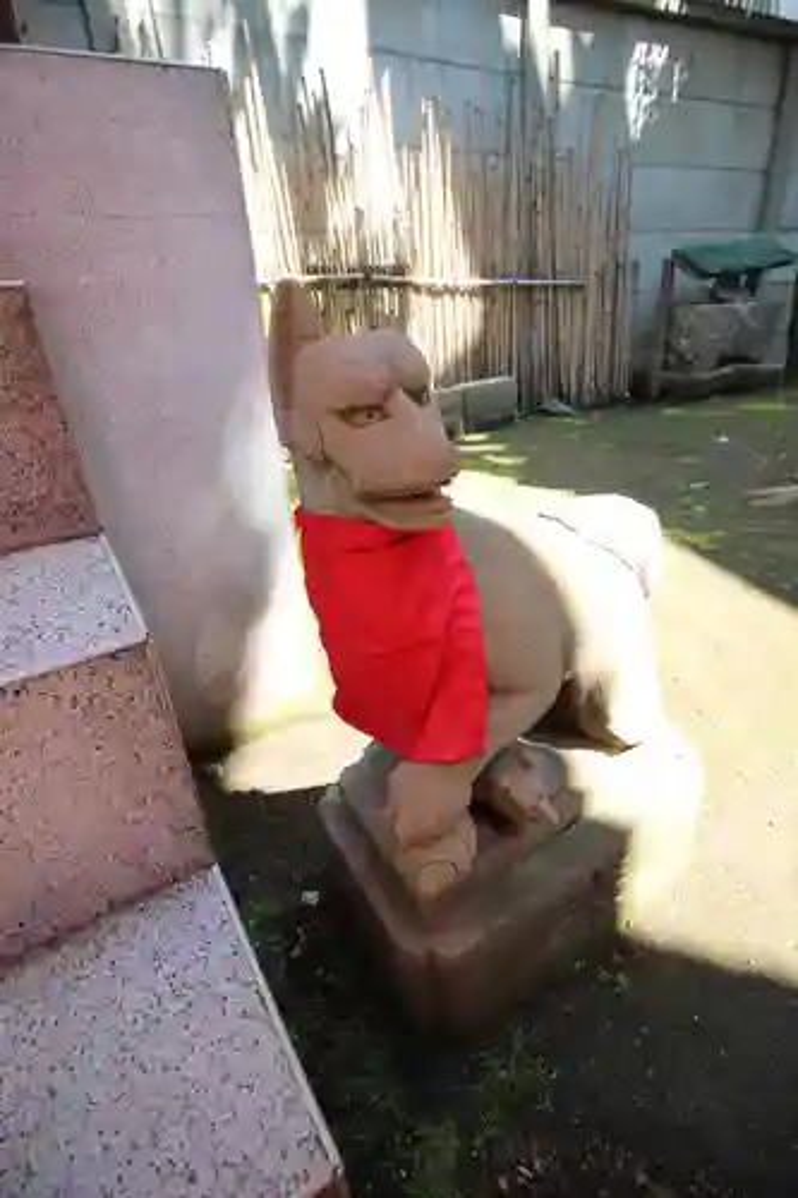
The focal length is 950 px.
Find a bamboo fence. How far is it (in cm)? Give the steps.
Location: (454, 238)
Edges: (243, 152), (626, 305)
Span in pixels = √((626 - 243)² + (305 - 152)²) = 412 px
Actual span ≈ 120.9 cm
Distance = focal length · actual span / span in pixels = 950 · 120.9 / 412 = 278.8 cm
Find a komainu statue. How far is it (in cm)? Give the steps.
Location: (451, 607)
Edges: (288, 281), (547, 823)
Span in pixels = √((547 - 288)² + (823 - 281)²) = 601 px
Actual span ≈ 61.2 cm
Distance = focal length · actual span / span in pixels = 950 · 61.2 / 601 = 96.7 cm
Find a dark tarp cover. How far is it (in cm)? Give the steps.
Location: (734, 257)
Edges: (674, 259), (796, 255)
Span in pixels = √((796 - 674)² + (259 - 255)²) = 122 px
Actual span ≈ 41.7 cm
Distance = focal length · actual span / span in pixels = 950 · 41.7 / 122 = 324.7 cm
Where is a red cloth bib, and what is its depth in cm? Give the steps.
Location: (399, 633)
Edges: (336, 516), (456, 760)
Span in pixels = √((456 - 336)² + (760 - 516)²) = 272 px
Actual span ≈ 27.0 cm
Distance = focal length · actual span / span in pixels = 950 · 27.0 / 272 = 94.3 cm
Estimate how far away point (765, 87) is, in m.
3.614
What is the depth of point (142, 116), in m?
1.156
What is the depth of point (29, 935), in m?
0.746
